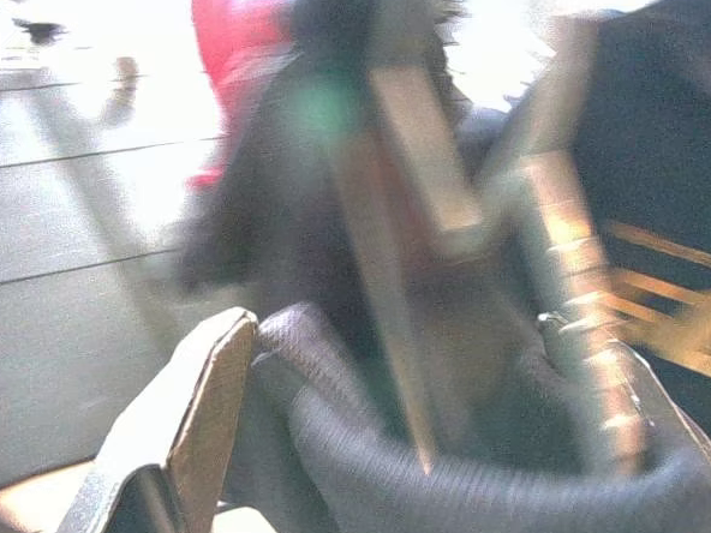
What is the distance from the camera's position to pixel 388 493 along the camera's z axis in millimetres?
75

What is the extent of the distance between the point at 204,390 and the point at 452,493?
41 mm

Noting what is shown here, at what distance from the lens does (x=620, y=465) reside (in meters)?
0.069

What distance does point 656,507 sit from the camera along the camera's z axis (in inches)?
2.39

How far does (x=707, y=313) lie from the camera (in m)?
0.320

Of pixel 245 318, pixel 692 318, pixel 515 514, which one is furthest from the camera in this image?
pixel 692 318

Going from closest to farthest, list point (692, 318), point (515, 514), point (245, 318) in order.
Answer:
1. point (515, 514)
2. point (245, 318)
3. point (692, 318)

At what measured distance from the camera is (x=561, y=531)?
6.2cm

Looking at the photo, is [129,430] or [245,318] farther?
[245,318]

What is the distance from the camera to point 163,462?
0.067 meters

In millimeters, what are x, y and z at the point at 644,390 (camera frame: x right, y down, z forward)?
(44, 19, 73)

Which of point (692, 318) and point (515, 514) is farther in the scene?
point (692, 318)

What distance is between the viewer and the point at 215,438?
0.083 m

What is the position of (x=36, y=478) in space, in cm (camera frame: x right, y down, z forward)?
(-55.4, 36.9, 86.9)

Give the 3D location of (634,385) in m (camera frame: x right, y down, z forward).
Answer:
(0.044, 0.019, 0.075)

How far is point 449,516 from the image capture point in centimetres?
6.8

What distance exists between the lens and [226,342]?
9.1 cm

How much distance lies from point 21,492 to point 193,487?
40.39 inches

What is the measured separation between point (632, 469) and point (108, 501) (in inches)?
2.77

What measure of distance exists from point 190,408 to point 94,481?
1.5cm
